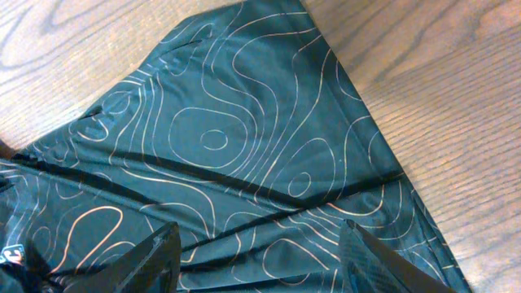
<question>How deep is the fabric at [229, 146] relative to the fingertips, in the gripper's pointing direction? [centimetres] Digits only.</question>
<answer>16.4</answer>
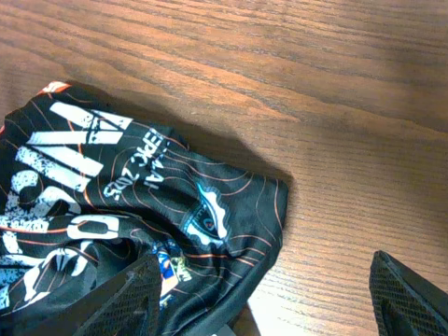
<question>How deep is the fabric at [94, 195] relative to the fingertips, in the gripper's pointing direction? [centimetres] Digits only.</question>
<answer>11.1</answer>
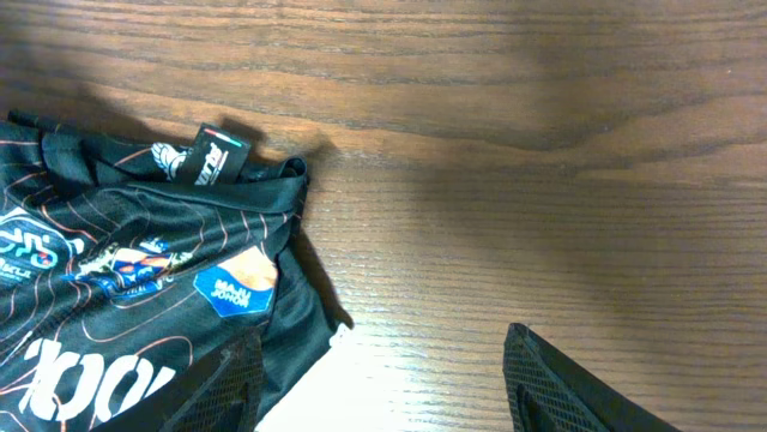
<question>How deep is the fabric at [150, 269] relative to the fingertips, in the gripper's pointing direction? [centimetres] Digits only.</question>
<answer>8.4</answer>
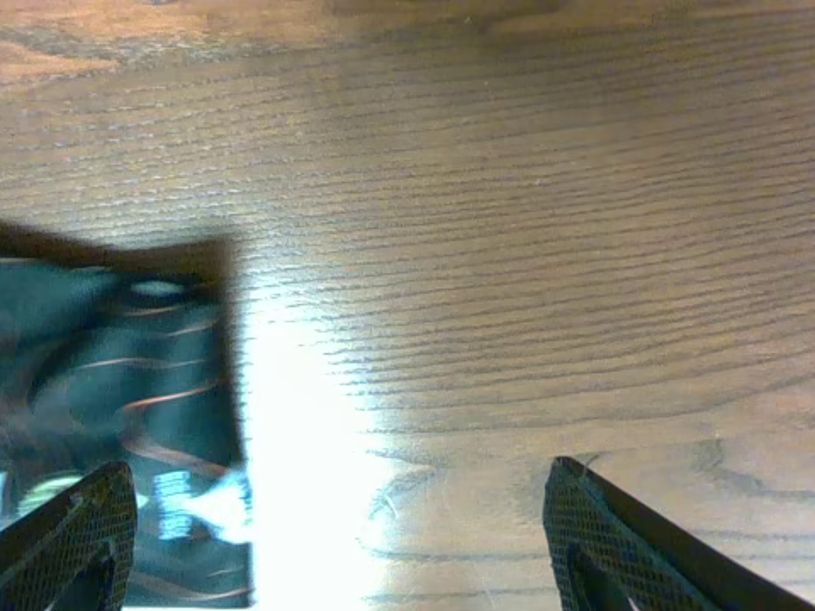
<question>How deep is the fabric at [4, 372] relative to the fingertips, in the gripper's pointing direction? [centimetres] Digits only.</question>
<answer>11.5</answer>
